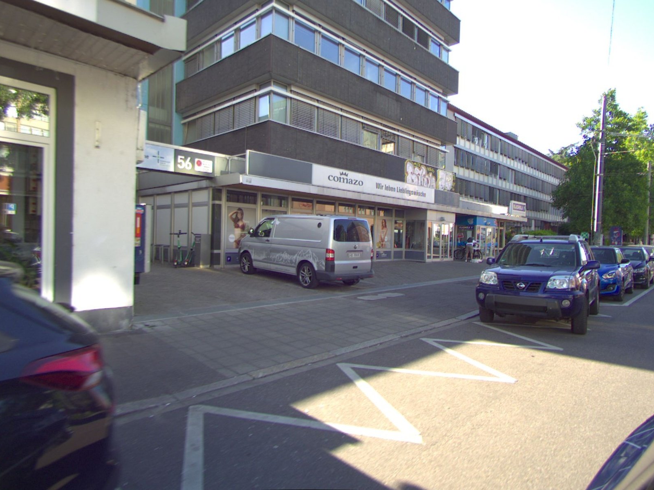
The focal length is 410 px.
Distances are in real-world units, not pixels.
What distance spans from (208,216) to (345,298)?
273 inches

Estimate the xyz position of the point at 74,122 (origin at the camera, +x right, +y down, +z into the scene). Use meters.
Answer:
(-3.33, -1.55, 5.20)

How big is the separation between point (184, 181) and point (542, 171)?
69.1 meters

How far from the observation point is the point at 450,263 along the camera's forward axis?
20.6 m

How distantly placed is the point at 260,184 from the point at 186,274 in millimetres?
3668

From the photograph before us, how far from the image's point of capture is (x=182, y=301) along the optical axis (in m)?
8.01

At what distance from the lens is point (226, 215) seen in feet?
46.3

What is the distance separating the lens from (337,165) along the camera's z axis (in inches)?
673

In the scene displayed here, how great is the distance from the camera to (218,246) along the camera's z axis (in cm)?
1396

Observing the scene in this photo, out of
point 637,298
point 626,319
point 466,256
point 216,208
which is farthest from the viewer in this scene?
point 466,256

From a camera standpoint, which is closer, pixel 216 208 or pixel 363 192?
pixel 216 208

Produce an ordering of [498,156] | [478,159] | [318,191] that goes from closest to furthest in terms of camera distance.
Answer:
[318,191], [478,159], [498,156]

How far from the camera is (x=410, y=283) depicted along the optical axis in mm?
12861

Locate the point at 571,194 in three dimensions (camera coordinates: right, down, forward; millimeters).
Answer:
(23949, -4789, 40790)

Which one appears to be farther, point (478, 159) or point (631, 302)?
point (478, 159)

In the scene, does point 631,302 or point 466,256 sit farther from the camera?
point 466,256

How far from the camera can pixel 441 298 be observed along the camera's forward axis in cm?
1005

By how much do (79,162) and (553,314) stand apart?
25.0 feet

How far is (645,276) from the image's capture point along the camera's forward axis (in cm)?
1435

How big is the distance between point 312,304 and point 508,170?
187ft

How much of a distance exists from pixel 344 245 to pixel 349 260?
41cm

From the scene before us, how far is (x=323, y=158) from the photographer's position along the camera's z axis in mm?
16481

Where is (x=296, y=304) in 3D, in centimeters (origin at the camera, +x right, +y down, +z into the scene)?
(-64, 119, 842)
